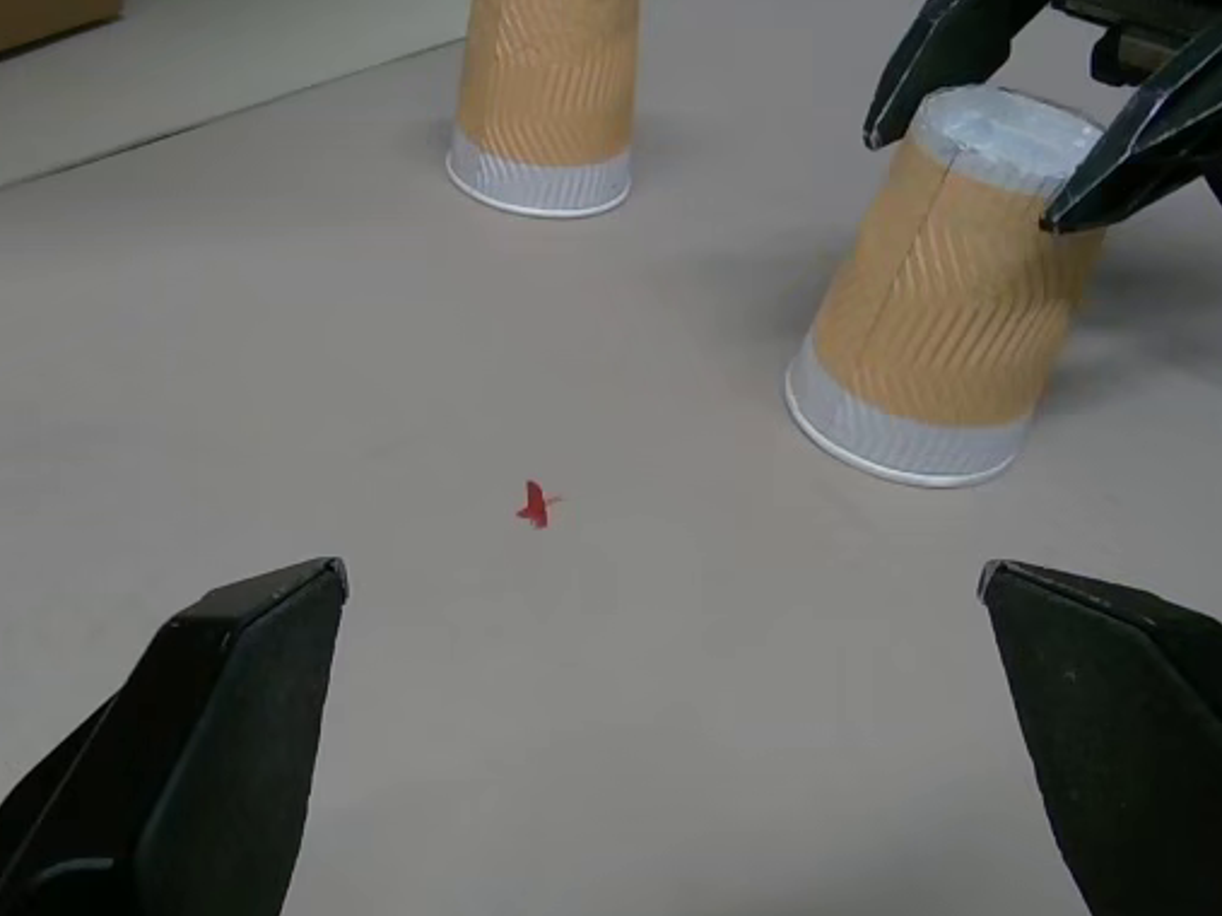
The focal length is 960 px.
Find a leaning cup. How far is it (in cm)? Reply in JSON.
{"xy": [943, 316], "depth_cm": 23.4}
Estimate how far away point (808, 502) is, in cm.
23.7
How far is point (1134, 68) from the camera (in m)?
0.243
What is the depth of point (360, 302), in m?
0.278
